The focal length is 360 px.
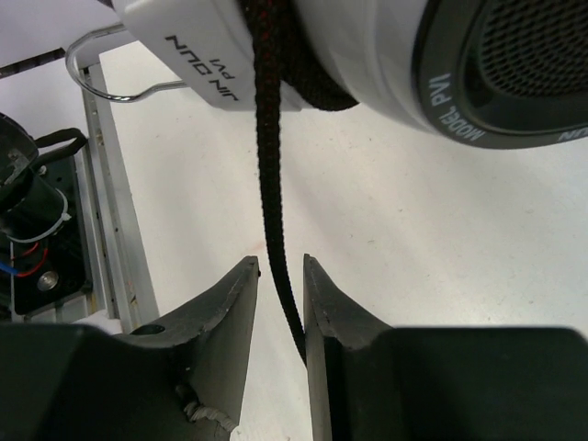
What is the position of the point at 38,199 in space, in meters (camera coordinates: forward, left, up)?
(0.341, 0.245, 0.025)

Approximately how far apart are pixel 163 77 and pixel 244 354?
0.474 metres

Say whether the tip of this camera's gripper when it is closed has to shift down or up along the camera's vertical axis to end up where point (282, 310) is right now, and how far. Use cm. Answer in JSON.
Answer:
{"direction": "down", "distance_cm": 5.7}

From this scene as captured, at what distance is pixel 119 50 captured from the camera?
0.533m

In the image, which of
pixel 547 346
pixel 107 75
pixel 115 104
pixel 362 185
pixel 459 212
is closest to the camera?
pixel 547 346

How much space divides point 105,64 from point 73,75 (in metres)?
0.046

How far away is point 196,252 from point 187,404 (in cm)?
29.9

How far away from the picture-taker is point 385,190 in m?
0.362

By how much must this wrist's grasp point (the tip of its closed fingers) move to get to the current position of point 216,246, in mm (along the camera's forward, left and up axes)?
(202, 70, -4)

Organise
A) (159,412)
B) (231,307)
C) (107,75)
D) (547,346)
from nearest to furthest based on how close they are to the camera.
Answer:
(547,346) < (159,412) < (231,307) < (107,75)

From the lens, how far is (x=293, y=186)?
37.7 centimetres

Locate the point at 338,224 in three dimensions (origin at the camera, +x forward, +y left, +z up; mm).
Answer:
(349, -43, 1)

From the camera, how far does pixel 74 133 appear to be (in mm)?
375

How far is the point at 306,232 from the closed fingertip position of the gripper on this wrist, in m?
0.200

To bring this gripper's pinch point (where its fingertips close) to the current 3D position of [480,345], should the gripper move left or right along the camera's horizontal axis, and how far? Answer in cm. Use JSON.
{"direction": "right", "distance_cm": 2.3}

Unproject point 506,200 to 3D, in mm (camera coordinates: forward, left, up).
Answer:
(342, -203, 24)

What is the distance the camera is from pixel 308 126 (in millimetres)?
416

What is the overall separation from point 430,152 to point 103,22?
19.93 inches

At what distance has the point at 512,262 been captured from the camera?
312 millimetres

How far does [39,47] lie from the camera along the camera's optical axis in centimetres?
52.3

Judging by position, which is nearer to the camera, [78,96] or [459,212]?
[459,212]

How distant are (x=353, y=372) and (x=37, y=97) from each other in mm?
613

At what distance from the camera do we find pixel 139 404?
48mm

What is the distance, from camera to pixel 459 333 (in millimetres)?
34

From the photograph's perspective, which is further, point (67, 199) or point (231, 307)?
point (67, 199)

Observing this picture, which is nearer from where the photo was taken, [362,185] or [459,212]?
[459,212]

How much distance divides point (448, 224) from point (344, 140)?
0.473 ft
